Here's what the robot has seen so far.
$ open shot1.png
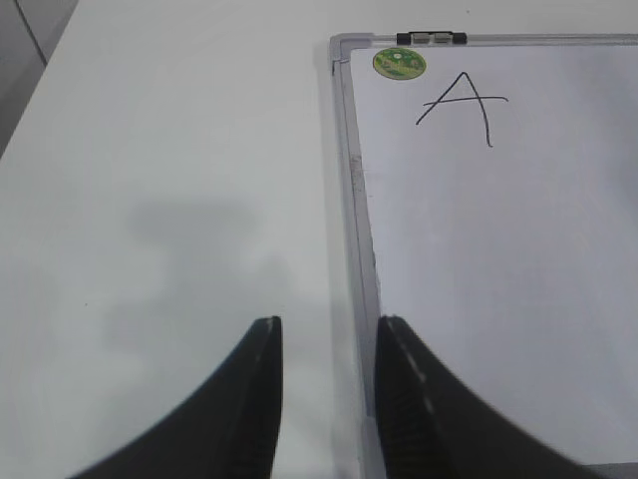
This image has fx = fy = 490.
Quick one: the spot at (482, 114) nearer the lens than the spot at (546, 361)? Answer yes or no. No.
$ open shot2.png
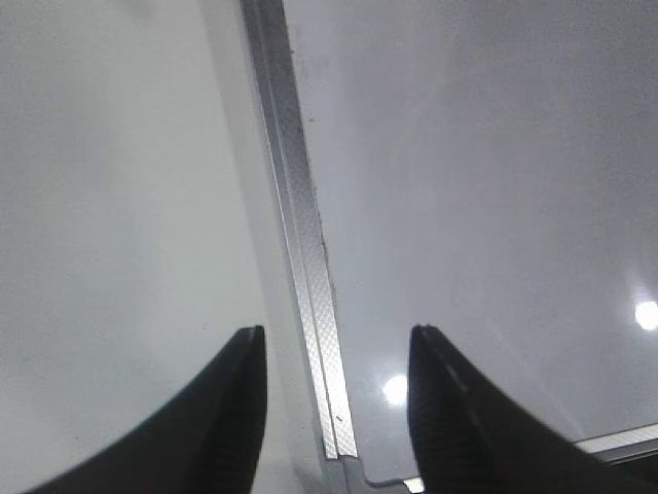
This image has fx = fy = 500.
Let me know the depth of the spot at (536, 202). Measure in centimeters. Approx. 26.0 centimeters.
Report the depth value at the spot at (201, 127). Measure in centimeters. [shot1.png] Approx. 31.7 centimeters.
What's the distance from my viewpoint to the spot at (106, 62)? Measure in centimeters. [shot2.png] Approx. 23.5 centimeters.
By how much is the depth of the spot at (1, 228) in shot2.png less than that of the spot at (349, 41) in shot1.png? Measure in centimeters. 12.3 centimeters.
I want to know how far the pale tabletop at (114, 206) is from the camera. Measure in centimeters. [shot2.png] Approx. 25.5 centimeters.
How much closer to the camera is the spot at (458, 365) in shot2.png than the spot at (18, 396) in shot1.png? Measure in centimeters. 11.4 centimeters.
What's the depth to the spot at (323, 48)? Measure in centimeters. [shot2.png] Approx. 23.8 centimeters.
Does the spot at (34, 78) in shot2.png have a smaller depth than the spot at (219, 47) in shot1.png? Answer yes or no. Yes.
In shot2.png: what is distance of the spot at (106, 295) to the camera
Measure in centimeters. Approx. 26.7 centimeters.
